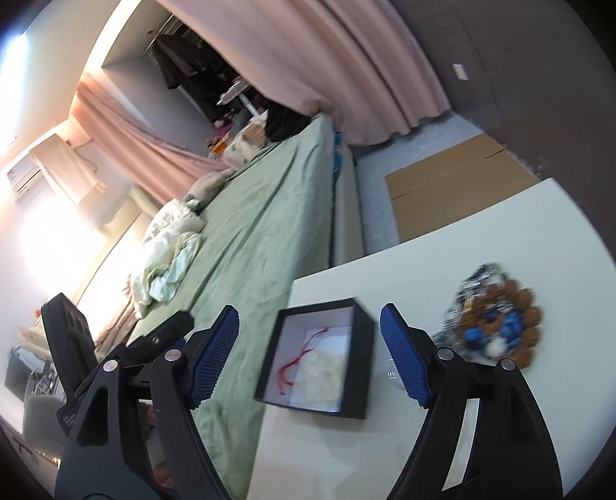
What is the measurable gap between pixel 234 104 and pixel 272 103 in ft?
4.041

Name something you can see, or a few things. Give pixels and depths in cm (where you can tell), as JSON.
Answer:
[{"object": "green blanket", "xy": [261, 215], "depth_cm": 72.3}, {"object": "sheer cream pouch", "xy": [327, 369], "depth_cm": 22.8}, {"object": "white table", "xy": [481, 246], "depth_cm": 22.3}, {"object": "red string bracelet", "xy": [298, 362]}]

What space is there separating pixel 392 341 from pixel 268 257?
1.473ft

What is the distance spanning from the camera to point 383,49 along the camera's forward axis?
98.8 centimetres

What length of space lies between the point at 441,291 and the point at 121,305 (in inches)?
59.62

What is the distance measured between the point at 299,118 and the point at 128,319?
1557 millimetres

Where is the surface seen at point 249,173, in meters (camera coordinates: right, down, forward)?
(-0.366, -0.449, 1.385)

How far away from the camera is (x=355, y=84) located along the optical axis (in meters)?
1.204

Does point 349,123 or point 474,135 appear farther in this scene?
point 349,123

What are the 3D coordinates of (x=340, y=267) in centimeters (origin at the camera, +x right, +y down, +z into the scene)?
(4.8, 3.2, 35.7)

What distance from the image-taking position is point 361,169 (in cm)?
150.9

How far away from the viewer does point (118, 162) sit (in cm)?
170.8

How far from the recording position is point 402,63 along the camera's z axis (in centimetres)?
102.4

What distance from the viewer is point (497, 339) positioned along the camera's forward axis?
0.457ft

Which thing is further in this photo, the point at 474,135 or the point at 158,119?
the point at 158,119

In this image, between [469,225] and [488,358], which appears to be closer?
[488,358]

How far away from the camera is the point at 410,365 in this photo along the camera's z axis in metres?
0.077

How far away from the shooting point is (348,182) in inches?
42.39
